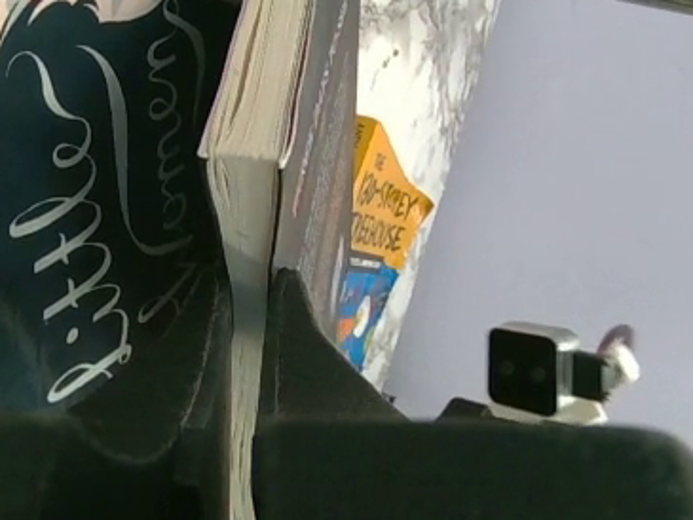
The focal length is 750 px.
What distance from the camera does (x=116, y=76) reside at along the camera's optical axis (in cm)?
14.3

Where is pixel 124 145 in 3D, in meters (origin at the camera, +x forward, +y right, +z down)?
(0.154, -0.047, -0.024)

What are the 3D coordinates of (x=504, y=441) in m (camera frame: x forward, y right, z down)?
(0.035, 0.007, 0.008)

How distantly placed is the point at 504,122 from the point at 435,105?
0.756 ft

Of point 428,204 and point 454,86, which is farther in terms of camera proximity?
point 454,86

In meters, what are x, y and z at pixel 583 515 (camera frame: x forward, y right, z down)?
(0.034, 0.010, 0.011)

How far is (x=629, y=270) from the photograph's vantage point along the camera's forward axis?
2.594 feet

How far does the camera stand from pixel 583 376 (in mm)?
389

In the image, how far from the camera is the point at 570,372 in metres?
0.389

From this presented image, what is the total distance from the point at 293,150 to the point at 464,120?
0.729m

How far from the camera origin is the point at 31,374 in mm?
148

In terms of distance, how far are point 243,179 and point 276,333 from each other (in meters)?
0.023

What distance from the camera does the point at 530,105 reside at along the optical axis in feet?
2.677

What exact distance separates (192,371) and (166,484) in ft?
0.152

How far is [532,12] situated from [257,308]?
2.576ft

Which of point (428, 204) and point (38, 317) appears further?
point (428, 204)

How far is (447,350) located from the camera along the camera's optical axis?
834mm

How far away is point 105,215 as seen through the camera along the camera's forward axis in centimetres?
15.6

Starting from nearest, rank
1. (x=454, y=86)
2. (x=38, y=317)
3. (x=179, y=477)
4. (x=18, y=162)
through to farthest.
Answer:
(x=179, y=477), (x=18, y=162), (x=38, y=317), (x=454, y=86)

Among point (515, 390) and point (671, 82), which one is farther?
point (671, 82)

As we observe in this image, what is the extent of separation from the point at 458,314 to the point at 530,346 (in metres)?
0.439

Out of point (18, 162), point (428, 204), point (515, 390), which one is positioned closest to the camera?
point (18, 162)

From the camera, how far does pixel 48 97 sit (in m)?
0.124
